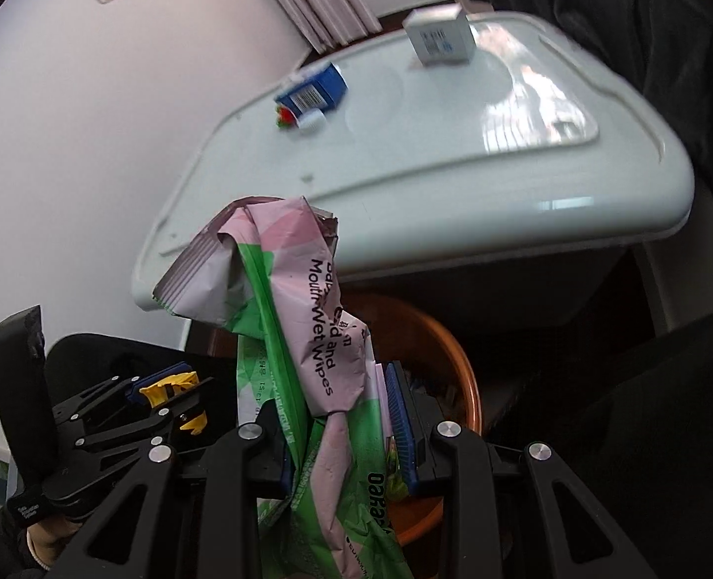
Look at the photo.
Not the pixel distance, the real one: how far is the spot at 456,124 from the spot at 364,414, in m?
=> 0.22m.
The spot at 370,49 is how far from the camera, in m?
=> 0.38m.
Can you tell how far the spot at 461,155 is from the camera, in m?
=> 0.19m.
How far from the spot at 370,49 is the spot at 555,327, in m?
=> 0.52m.
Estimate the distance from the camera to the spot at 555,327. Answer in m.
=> 0.39m.
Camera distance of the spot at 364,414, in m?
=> 0.09m.
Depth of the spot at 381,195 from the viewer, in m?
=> 0.21m.
